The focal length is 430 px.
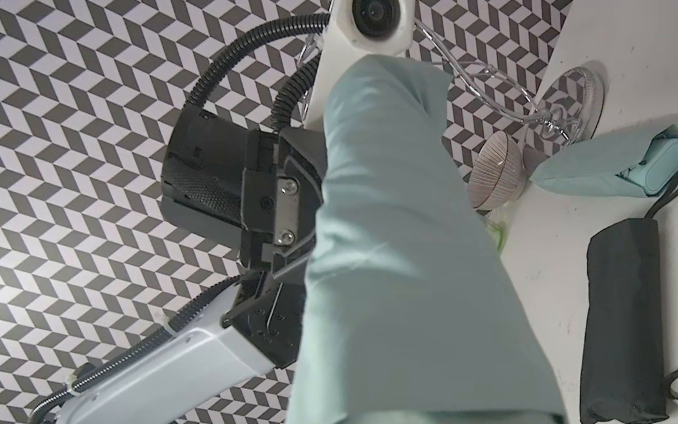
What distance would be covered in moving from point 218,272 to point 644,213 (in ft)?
1.956

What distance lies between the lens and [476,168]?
2.256 ft

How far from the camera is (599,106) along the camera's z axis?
0.505 metres

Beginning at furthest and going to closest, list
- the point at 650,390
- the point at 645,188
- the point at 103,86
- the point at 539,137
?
the point at 103,86 > the point at 539,137 > the point at 645,188 > the point at 650,390

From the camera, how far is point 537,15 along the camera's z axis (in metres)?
0.694

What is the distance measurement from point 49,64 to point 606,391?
0.729 meters

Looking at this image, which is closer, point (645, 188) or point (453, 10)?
point (645, 188)

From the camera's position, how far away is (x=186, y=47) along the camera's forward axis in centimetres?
66.7

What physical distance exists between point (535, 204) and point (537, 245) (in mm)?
63

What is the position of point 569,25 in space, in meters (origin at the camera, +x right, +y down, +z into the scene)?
(0.353, -0.265, 0.648)

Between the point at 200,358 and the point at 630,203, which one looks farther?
the point at 630,203

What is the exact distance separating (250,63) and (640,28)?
1.664 feet

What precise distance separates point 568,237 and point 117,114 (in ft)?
1.985

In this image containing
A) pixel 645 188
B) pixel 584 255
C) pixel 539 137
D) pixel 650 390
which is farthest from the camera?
pixel 539 137

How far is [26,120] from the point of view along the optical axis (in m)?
0.671

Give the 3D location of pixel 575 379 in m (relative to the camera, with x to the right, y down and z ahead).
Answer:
(0.236, 0.155, 0.378)

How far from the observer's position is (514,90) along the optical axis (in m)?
0.713

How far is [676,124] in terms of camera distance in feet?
1.245

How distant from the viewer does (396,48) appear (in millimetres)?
208

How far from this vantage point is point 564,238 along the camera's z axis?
478 millimetres

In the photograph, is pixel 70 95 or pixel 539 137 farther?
pixel 70 95

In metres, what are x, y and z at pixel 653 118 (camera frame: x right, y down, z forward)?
(0.328, -0.094, 0.414)

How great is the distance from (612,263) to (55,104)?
0.695 m
